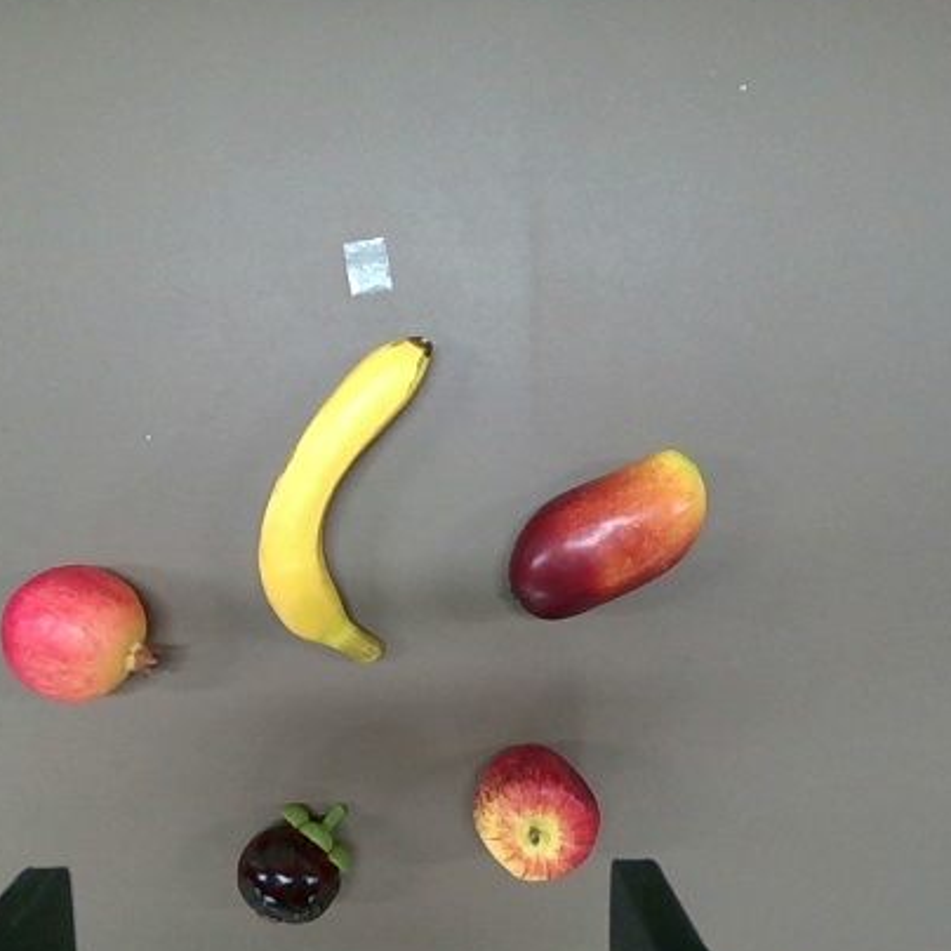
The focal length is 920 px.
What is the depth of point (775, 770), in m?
0.558
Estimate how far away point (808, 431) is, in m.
0.525
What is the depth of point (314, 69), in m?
0.503
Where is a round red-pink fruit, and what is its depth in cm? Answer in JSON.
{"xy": [76, 622], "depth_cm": 49.9}
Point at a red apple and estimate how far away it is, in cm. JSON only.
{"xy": [535, 810], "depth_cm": 50.4}
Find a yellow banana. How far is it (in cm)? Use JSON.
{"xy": [300, 589], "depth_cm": 52.3}
